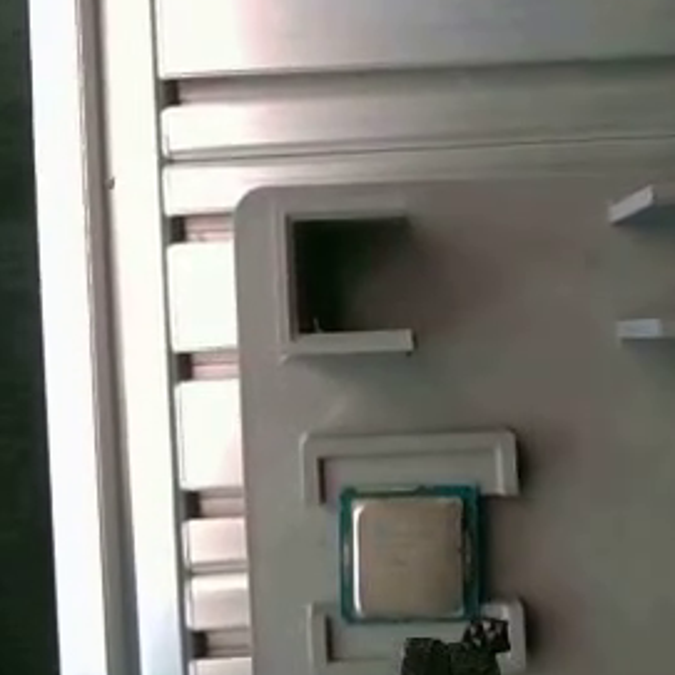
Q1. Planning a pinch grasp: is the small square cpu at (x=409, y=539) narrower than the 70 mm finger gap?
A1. Yes

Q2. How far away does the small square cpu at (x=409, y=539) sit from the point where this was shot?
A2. About 265 mm

